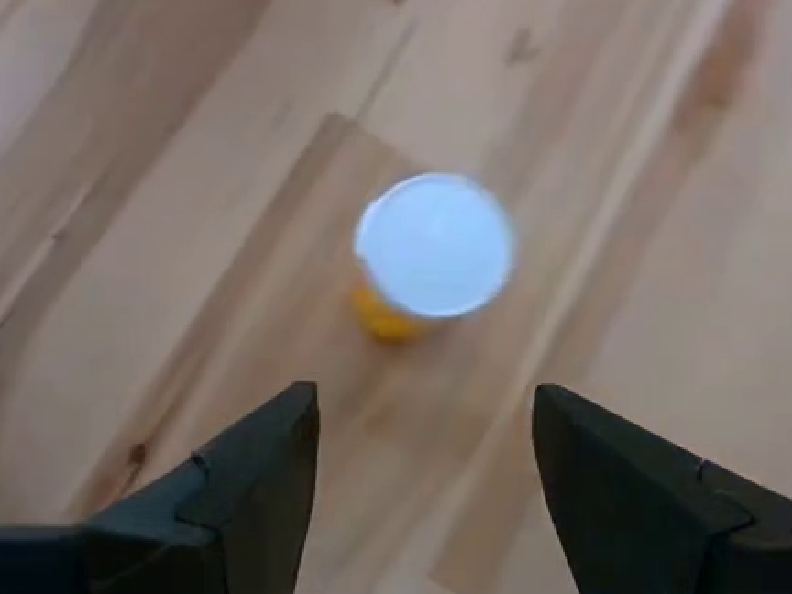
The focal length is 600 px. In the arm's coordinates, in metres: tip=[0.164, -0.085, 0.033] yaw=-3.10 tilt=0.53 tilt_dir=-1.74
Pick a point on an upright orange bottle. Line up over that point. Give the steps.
Upright orange bottle: pixel (426, 257)
Going straight down, the gripper lands at: (395, 412)
Offset right in the image ≈ -0.003 m
Offset up in the image ≈ 0.028 m
Image right, in the arm's axes = (cos(yaw), sin(yaw)) = (cos(-3.10), sin(-3.10)) = (-0.999, -0.042)
Image up, in the arm's axes = (-sin(yaw), cos(yaw)) = (0.042, -0.999)
Move = offset right · image right + offset up · image up = -0.003 · (-0.999, -0.042) + 0.028 · (0.042, -0.999) = (0.004, -0.028) m
Goal = tip + move = (0.164, -0.085) + (0.004, -0.028) = (0.168, -0.113) m
Length of the move = √(0.004² + (-0.028)²) = 0.028 m
Already lined up (within 0.02 m)? 0.028 ≥ 0.02, so no
